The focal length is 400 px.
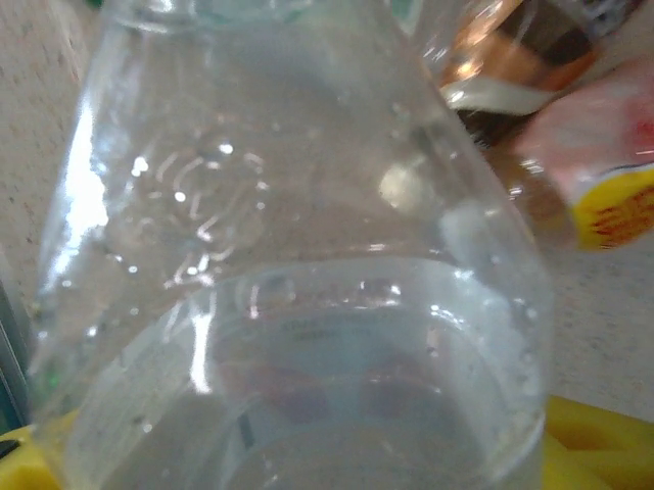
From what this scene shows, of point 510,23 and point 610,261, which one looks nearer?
point 510,23

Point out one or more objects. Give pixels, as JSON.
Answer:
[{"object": "clear bottle", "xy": [297, 307]}]

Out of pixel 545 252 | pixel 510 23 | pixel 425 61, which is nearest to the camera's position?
pixel 510 23

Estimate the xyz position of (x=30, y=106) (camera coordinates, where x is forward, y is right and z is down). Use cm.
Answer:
(17.9, -13.5, -6.5)

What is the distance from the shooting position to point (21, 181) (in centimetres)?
18.6

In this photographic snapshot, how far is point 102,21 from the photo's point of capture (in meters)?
0.174

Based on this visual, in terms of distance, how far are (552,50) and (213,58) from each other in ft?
0.453

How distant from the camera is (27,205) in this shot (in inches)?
7.44

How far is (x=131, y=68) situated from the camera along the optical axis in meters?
0.180

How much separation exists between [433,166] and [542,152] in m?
0.049

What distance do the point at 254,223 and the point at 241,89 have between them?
0.062 metres

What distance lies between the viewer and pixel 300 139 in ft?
0.615

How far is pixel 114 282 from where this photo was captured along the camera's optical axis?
0.195 m

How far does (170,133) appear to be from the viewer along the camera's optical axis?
0.186m

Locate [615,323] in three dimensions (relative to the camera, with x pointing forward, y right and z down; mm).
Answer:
(220, 159, 41)

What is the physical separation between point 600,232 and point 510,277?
0.207ft

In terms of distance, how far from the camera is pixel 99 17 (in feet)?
0.567

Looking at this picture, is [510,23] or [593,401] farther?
[593,401]
